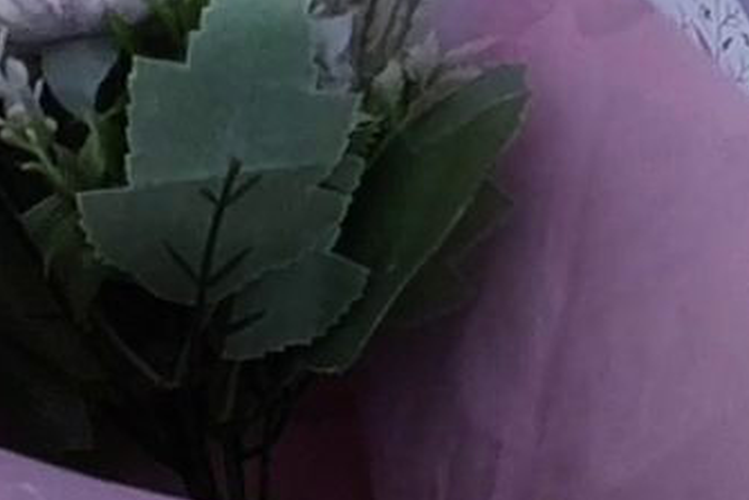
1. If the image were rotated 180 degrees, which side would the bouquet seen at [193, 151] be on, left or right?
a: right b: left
a
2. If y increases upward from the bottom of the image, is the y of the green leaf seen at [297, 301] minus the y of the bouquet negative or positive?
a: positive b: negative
b
